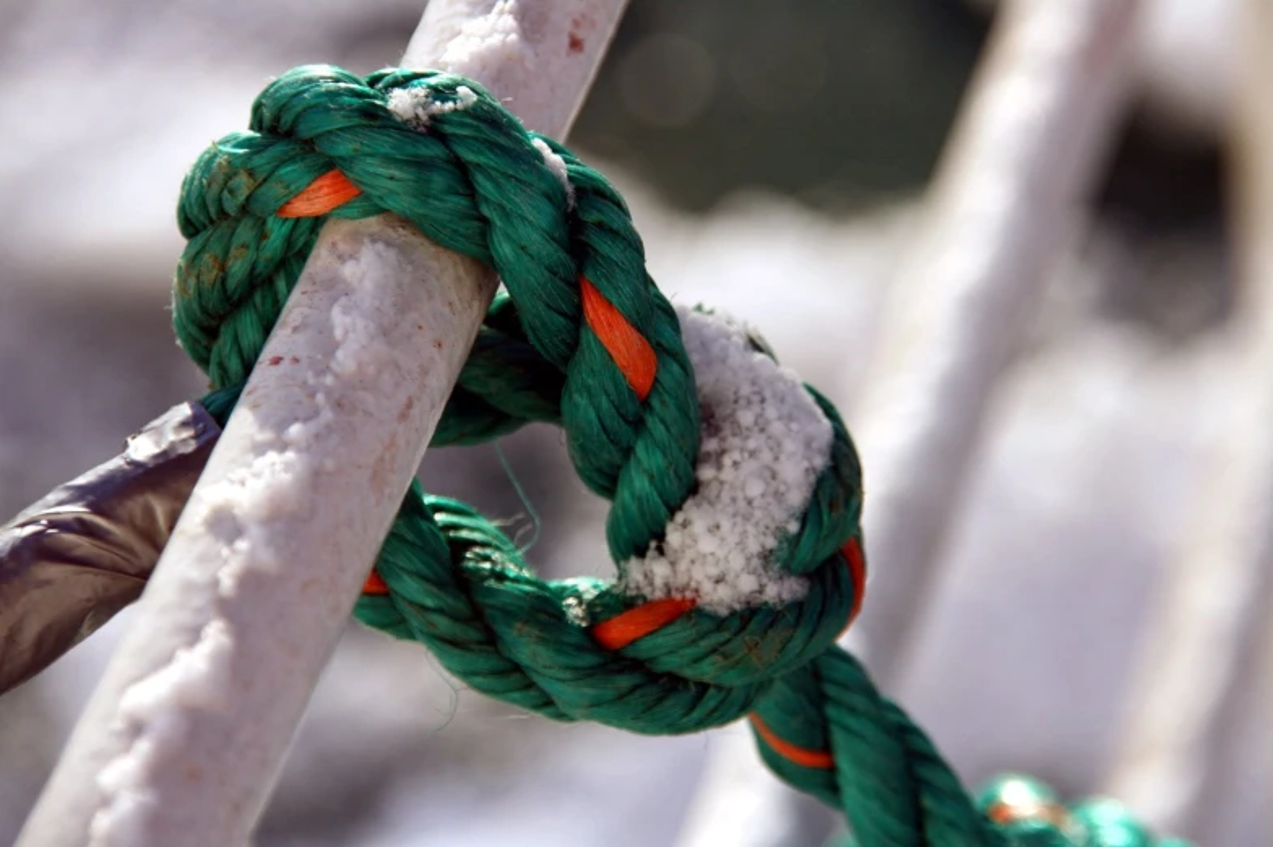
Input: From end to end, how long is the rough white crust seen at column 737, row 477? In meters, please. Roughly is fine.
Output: Approx. 0.05 meters
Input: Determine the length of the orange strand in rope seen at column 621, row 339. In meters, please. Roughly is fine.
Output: Approx. 0.02 meters
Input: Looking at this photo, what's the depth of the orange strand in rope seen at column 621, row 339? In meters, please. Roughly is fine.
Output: Approx. 0.35 meters
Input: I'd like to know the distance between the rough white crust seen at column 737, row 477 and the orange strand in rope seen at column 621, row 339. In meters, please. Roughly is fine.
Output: Approx. 0.03 meters
